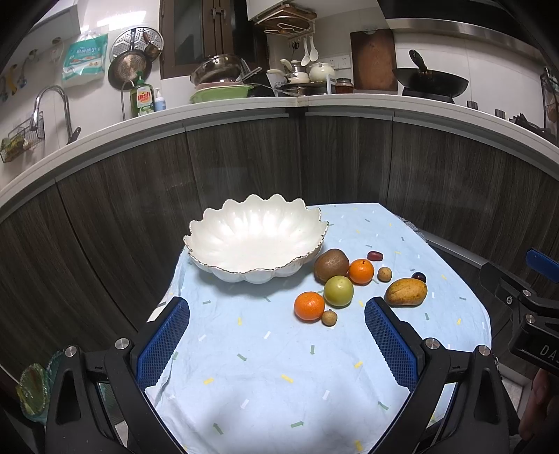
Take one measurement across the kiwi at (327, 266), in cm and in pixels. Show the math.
Physical size: about 6.5 cm
Opposite edges: (313, 271), (348, 259)
Size in pixels = sqrt((348 - 313)^2 + (271 - 259)^2) = 37 px
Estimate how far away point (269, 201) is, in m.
0.537
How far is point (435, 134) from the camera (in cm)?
40.5
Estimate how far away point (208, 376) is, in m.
0.228
